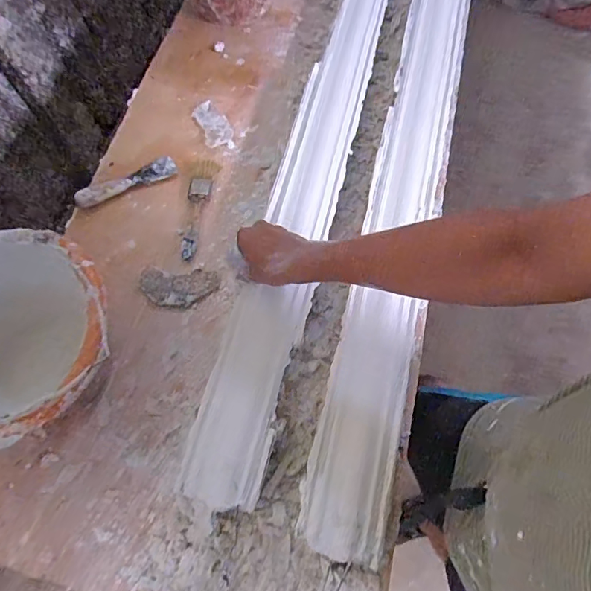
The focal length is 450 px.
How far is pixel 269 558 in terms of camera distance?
55.1 cm

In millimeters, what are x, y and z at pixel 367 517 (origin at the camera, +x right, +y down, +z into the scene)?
(84, 261, 532)

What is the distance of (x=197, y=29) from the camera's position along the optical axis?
3.120ft

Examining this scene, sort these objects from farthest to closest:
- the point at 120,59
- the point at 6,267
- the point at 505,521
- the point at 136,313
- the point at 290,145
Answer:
the point at 120,59 > the point at 290,145 > the point at 136,313 > the point at 6,267 > the point at 505,521

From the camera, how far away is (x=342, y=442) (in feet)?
1.876

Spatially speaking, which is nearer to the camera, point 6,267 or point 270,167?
point 6,267

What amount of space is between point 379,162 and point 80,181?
3.206ft

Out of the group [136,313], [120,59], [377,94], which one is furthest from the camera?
[120,59]

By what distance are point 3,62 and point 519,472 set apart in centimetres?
132.1

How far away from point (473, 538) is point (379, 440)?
150mm

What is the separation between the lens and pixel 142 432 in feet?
2.011

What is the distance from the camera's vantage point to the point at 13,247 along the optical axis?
58.6cm

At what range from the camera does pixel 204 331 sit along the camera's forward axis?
68.6 centimetres

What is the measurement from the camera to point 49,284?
0.610 m

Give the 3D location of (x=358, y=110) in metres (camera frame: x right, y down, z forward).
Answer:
(0.112, -0.328, 0.803)

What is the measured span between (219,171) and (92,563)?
23.98 inches

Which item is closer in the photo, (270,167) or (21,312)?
(21,312)

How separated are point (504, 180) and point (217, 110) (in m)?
1.285

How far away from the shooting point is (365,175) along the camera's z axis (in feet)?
2.608

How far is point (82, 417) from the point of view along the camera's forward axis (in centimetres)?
62.2

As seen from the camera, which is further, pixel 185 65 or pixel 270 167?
pixel 185 65

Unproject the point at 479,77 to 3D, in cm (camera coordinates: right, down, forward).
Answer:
(77.5, -91.9, 190.4)

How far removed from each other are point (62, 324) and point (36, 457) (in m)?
0.181
